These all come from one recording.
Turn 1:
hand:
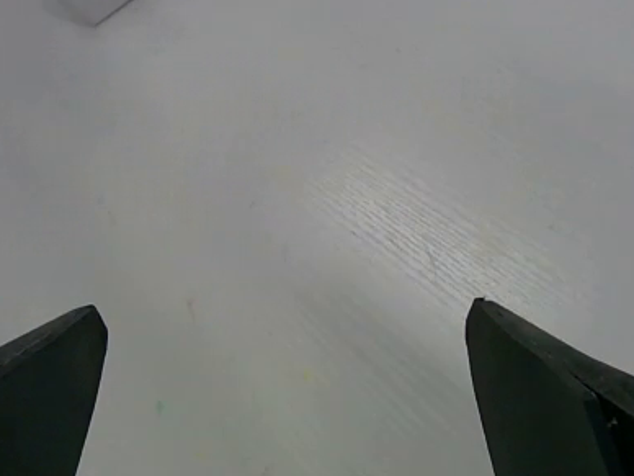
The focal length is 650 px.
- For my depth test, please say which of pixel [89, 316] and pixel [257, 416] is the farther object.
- pixel [257, 416]
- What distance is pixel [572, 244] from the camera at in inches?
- 11.5 inches
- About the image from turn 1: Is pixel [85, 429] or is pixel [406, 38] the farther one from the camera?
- pixel [406, 38]
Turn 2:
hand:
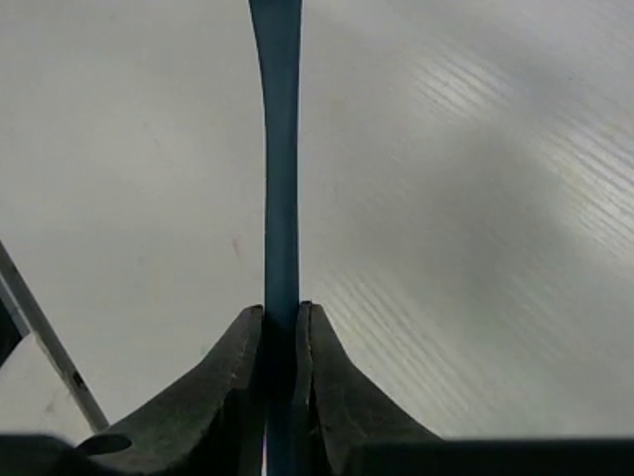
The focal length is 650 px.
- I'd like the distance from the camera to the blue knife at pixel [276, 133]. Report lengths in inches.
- 5.4 inches
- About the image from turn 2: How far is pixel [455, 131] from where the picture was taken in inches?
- 11.0 inches
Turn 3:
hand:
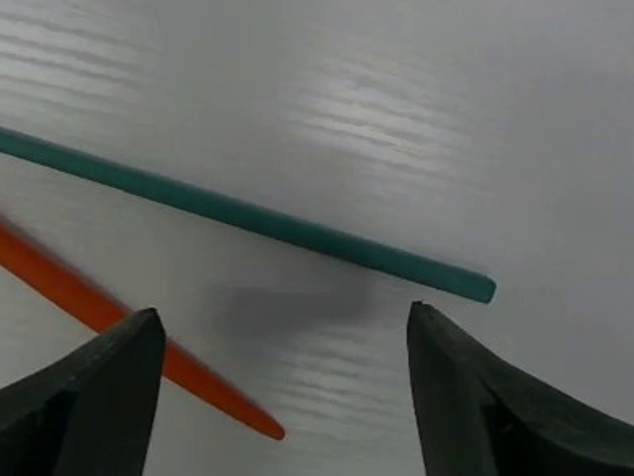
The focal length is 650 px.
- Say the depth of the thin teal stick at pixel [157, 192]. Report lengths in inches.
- 6.9 inches
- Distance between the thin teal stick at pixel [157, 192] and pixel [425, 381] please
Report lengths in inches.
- 3.6 inches
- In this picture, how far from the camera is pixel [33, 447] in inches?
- 3.0 inches
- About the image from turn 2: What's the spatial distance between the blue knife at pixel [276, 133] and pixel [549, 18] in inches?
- 7.0 inches
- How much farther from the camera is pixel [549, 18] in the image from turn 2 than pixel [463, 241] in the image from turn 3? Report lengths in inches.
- 3.0 inches
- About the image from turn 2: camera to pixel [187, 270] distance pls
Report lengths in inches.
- 13.4 inches
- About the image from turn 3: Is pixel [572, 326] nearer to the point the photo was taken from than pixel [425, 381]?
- no
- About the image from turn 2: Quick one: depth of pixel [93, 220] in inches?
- 14.9 inches
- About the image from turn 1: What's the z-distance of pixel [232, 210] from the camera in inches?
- 14.1 inches
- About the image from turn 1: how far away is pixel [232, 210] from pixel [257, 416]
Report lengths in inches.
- 4.4 inches
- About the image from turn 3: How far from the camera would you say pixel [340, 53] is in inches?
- 6.9 inches
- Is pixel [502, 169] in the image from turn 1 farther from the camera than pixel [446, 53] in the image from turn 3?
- yes
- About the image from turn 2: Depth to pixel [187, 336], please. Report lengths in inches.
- 13.2 inches
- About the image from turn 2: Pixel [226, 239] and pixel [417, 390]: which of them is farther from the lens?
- pixel [226, 239]
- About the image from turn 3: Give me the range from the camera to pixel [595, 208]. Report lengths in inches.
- 7.6 inches
